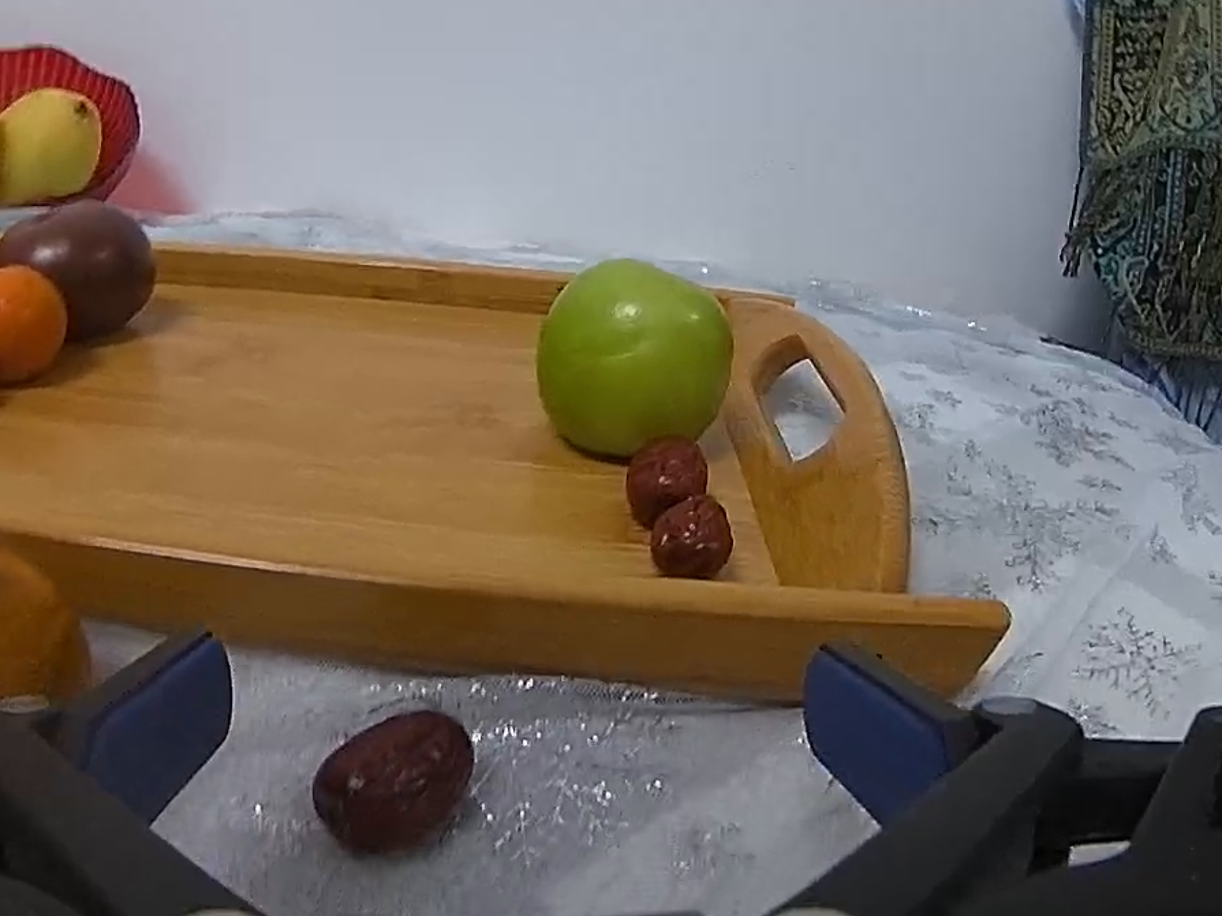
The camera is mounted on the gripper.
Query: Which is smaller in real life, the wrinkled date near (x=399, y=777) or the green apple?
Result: the wrinkled date
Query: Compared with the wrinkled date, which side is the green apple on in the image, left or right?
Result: right
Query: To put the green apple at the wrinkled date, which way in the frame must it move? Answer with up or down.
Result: down
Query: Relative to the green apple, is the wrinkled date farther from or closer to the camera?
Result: closer
